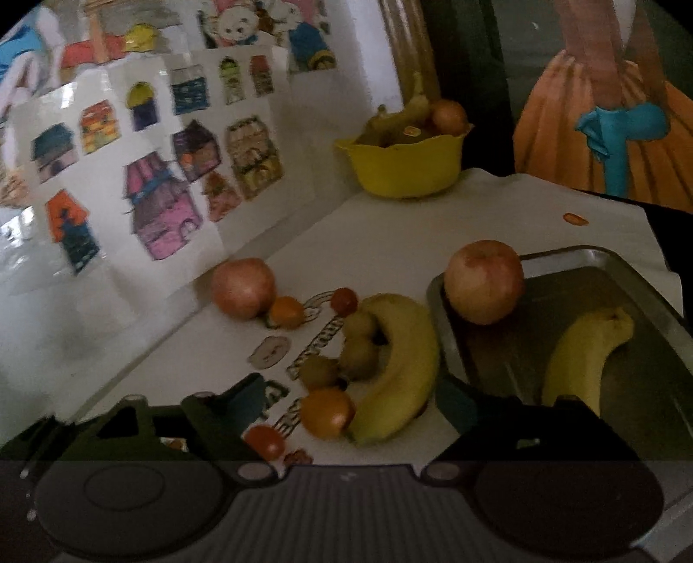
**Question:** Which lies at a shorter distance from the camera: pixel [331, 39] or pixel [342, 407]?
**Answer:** The closer one is pixel [342, 407].

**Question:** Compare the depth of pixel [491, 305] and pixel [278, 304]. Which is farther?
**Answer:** The more distant is pixel [278, 304].

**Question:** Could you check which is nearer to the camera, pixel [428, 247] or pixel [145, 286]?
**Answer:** Pixel [145, 286] is nearer the lens.

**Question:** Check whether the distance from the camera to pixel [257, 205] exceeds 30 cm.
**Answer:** Yes.

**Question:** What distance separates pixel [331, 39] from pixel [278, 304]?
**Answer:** approx 48.0 cm

